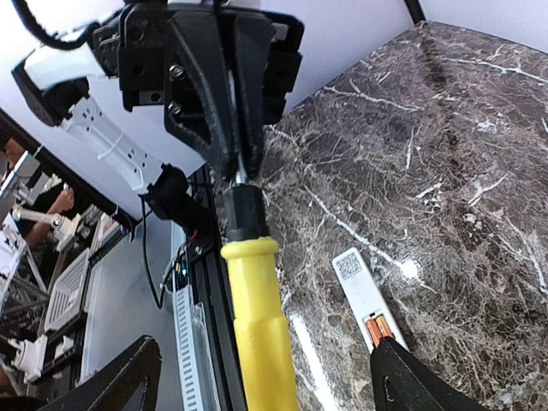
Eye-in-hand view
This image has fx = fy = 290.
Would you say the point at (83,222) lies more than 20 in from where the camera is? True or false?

True

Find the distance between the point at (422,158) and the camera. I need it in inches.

Approx. 14.7 in

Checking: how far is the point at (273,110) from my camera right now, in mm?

Approx. 174 mm

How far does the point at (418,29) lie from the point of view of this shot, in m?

Approx. 0.577 m

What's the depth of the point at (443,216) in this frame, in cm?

Approx. 31.0 cm

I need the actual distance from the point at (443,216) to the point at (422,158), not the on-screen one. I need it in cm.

Approx. 10.3 cm

